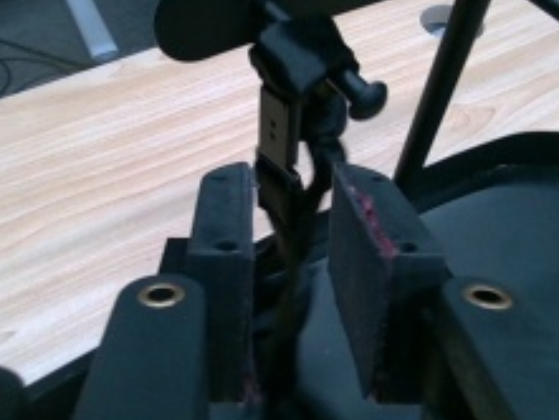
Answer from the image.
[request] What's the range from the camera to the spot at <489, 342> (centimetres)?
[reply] 6.5 centimetres.
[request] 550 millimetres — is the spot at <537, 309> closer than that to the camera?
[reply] Yes.
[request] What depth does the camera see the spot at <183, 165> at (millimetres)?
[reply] 338 millimetres.
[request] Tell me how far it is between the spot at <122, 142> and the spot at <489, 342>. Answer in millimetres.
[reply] 314 millimetres.
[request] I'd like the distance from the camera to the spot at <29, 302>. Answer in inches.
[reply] 11.0 inches.
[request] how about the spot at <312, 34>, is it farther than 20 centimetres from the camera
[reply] No.
